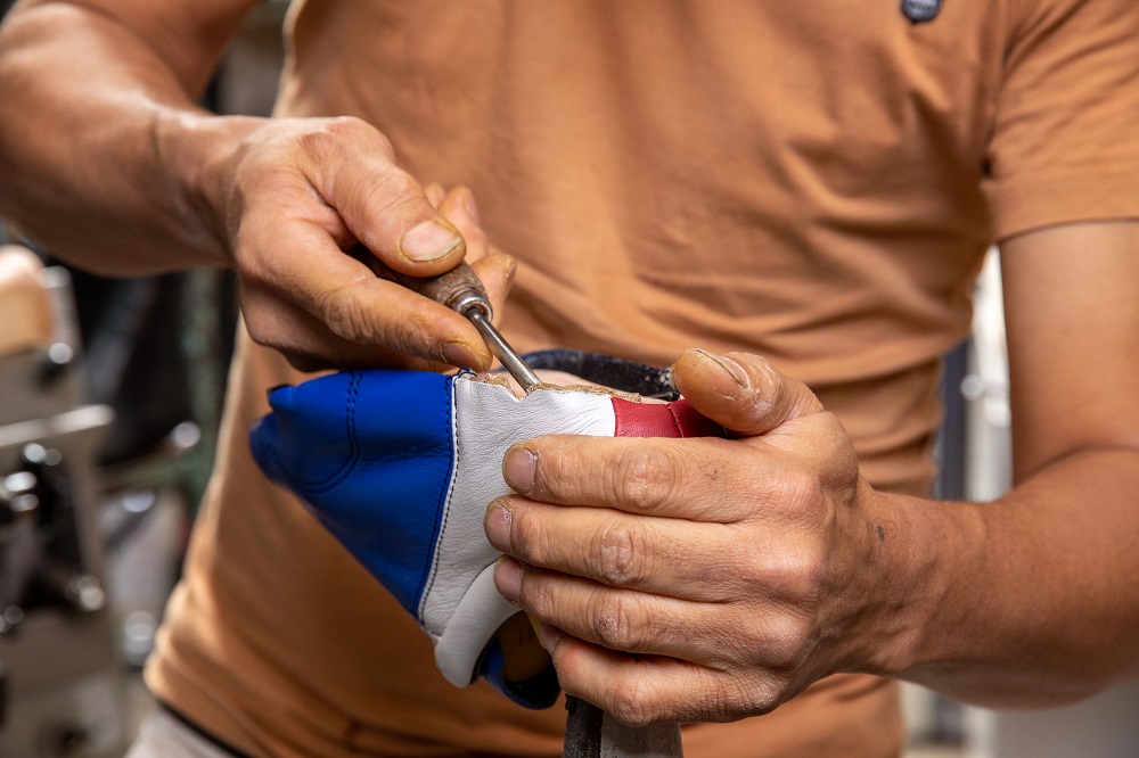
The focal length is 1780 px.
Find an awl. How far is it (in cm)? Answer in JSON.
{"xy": [467, 305], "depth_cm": 57.8}
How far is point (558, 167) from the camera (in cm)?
68.9
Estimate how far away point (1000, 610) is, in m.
0.596
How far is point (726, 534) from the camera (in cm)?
50.6
